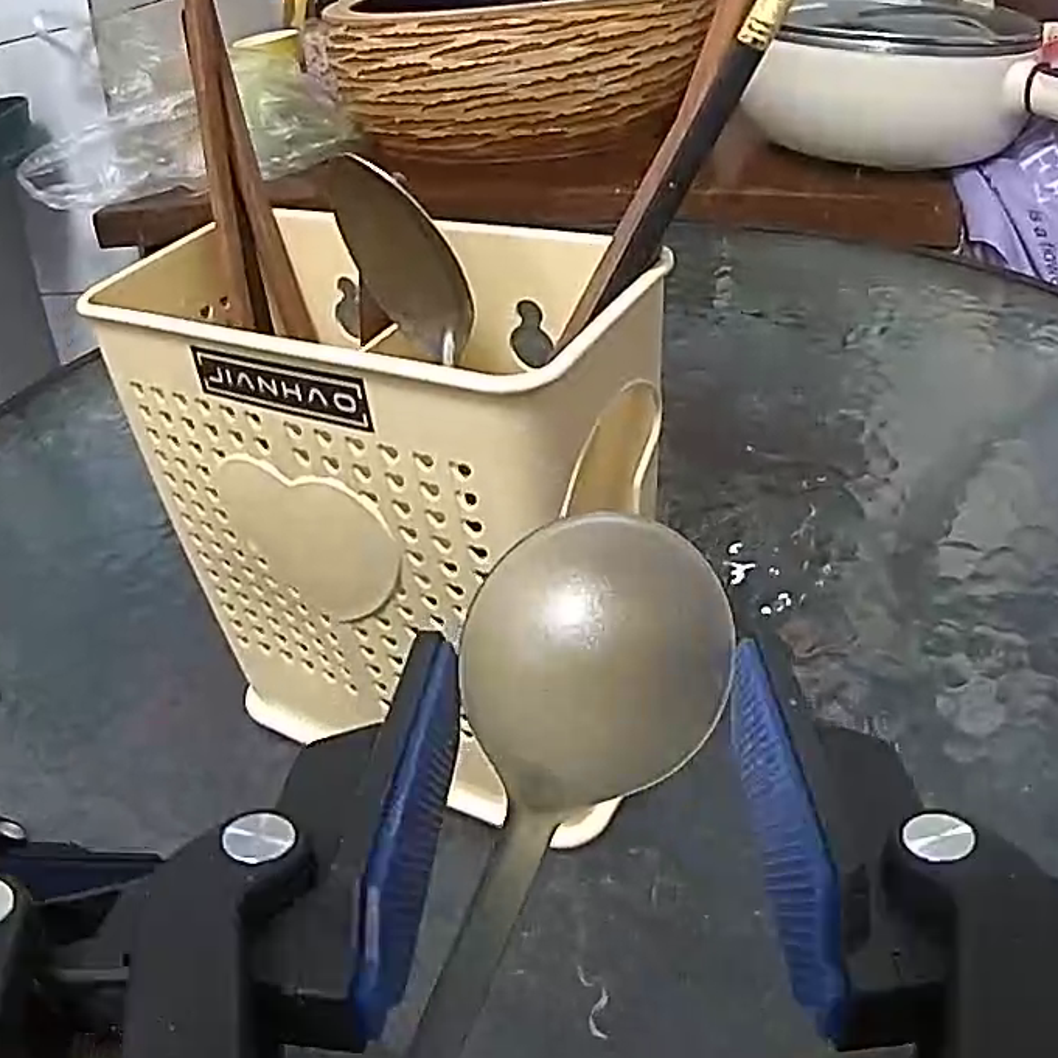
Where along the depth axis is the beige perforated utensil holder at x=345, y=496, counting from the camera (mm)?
206
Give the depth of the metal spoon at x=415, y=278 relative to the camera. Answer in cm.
22.5
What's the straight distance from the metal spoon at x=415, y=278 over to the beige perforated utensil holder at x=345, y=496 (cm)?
5.5
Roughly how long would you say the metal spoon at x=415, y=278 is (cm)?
5.4
